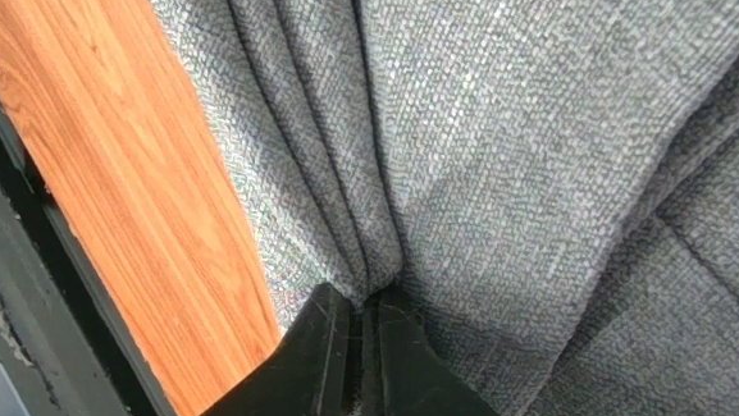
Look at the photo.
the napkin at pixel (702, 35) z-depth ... 9 cm
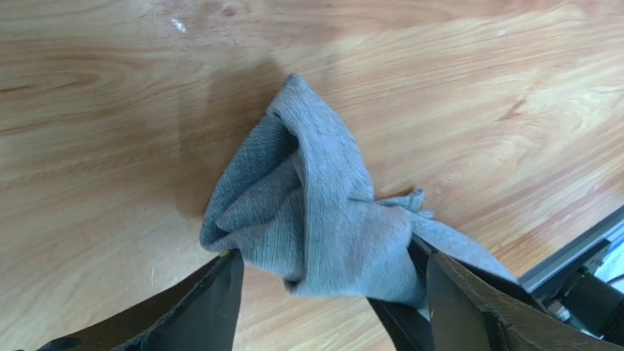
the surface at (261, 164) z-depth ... 16 cm
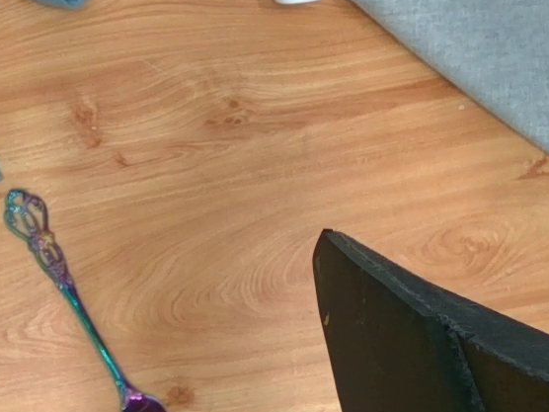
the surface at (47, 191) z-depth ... 37 cm
